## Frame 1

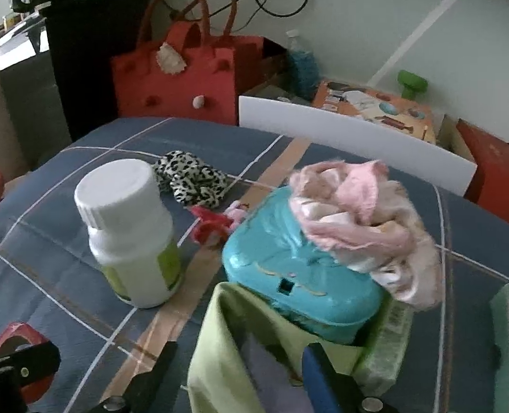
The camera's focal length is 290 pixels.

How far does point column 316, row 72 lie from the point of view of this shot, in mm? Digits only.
655

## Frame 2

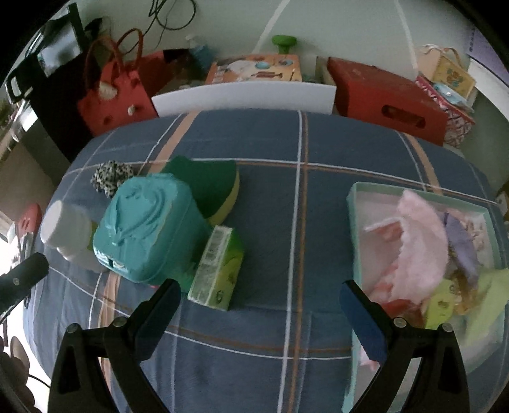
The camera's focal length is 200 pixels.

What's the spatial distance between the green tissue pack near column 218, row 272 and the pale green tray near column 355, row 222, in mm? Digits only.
130

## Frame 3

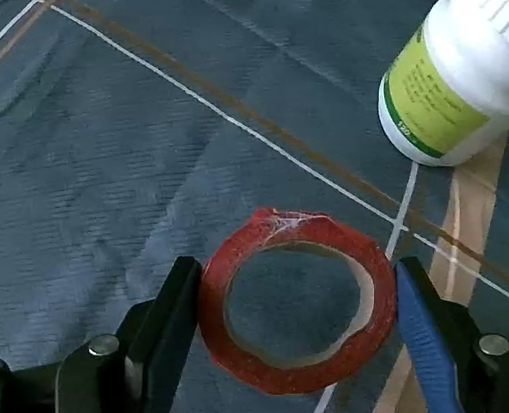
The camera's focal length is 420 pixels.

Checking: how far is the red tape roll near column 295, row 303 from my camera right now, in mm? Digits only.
154

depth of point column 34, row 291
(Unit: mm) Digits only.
139

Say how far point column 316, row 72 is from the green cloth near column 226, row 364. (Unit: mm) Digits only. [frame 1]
698

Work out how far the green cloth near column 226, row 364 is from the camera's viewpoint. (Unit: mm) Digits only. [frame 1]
110

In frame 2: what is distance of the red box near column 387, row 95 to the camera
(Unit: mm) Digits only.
313

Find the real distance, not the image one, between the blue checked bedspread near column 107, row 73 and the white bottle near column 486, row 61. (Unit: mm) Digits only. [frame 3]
153

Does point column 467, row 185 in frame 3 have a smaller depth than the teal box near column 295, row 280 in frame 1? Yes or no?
No.

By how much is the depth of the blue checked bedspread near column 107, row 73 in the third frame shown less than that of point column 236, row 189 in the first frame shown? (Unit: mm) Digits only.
149

